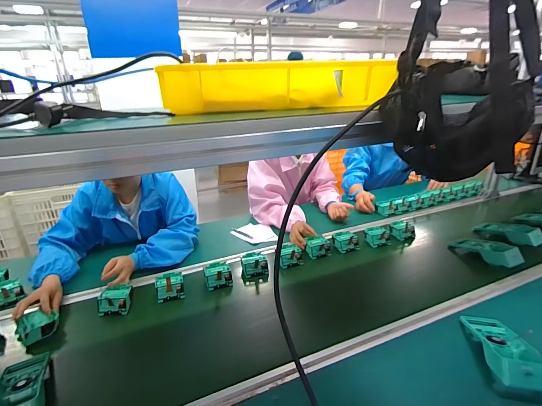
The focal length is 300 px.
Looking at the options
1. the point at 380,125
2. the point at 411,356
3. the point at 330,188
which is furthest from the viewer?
the point at 330,188

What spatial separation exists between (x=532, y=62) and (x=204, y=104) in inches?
18.67

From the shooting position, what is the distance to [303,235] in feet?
3.408

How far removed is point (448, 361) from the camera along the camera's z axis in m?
0.649

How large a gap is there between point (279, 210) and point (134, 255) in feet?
1.778

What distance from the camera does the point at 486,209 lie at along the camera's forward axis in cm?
142.9

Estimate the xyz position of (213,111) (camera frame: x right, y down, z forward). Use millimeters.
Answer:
(-100, -157, 515)

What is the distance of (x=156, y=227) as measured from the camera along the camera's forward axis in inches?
41.76

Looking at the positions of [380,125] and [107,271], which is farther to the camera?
[107,271]

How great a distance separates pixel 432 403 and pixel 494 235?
72.9 centimetres

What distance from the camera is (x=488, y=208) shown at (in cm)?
141.8

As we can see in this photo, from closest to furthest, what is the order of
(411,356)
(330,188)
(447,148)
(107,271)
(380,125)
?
(447,148), (380,125), (411,356), (107,271), (330,188)

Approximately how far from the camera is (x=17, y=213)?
146.7cm

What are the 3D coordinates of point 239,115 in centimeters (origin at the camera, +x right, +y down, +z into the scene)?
(-5.9, -15.9, 54.9)

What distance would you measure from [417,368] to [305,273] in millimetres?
379

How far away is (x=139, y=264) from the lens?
91.3 cm

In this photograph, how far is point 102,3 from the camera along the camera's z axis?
126.2 cm

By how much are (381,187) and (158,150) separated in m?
1.137

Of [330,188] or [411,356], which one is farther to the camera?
[330,188]

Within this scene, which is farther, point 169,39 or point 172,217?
point 169,39

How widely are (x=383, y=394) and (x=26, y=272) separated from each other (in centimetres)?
101.4

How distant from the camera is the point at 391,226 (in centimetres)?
111.2

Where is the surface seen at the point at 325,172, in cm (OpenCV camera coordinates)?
(24.1, -14.1, 139.9)
